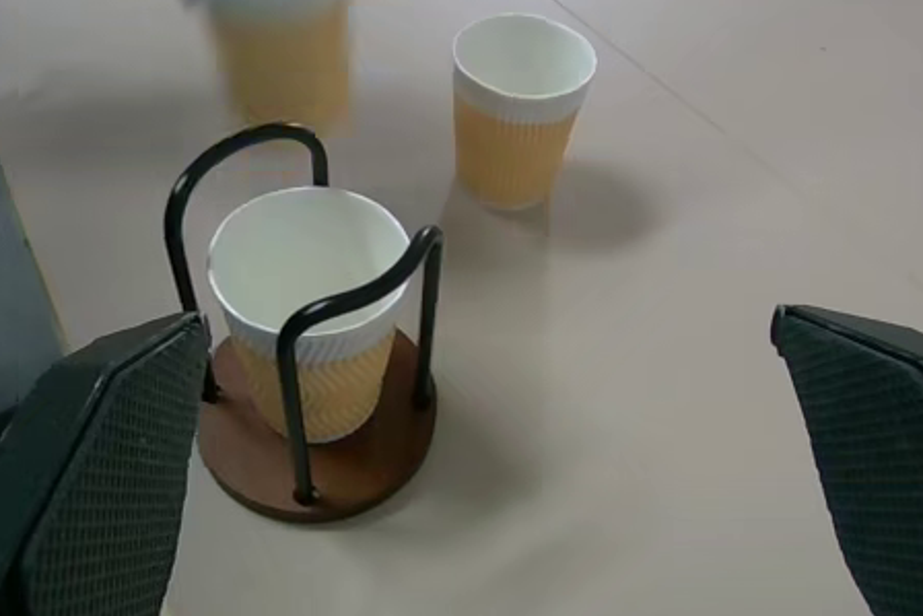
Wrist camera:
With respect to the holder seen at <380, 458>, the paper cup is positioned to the right in the frame.
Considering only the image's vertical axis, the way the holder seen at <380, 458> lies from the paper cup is down.
